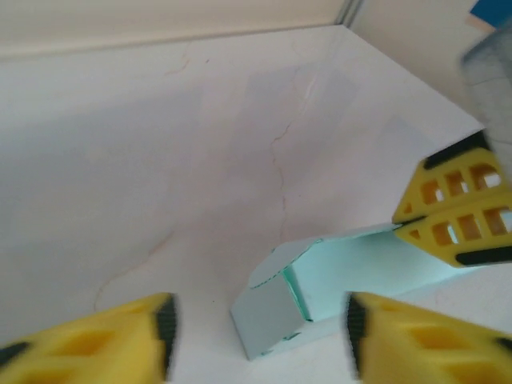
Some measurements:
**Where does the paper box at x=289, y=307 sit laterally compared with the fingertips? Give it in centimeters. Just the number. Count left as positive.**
-1.5

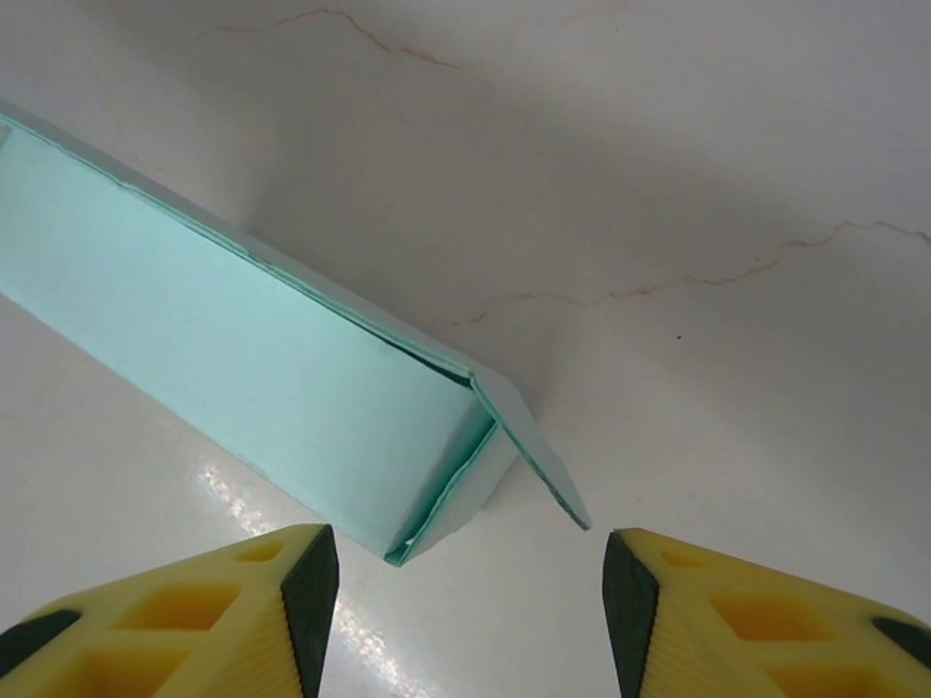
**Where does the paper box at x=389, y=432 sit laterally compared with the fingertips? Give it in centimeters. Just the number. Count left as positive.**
1.7

